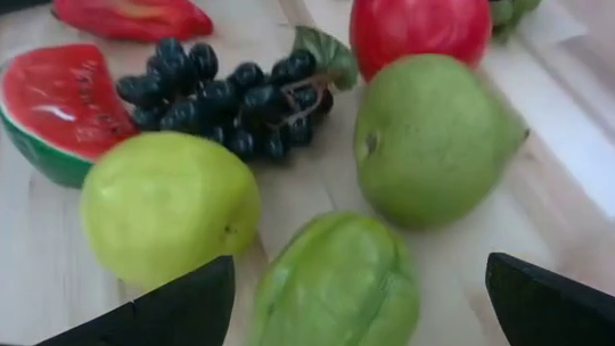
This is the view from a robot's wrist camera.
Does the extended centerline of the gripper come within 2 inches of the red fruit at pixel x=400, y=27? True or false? False
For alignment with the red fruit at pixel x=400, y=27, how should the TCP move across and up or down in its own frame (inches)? Move 1.1 inches right and 3.1 inches up.
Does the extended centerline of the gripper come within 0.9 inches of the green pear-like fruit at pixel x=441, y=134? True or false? False
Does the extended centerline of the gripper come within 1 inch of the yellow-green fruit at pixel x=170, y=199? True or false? False
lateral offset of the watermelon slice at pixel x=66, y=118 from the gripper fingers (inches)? Estimate: 6.6 inches left.
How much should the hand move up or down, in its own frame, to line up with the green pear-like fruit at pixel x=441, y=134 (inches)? You'd move 1.3 inches up.
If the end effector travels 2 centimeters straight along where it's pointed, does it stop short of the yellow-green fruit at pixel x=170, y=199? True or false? True
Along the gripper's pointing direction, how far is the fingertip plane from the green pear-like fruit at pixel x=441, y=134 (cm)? 5.4 centimeters ahead.
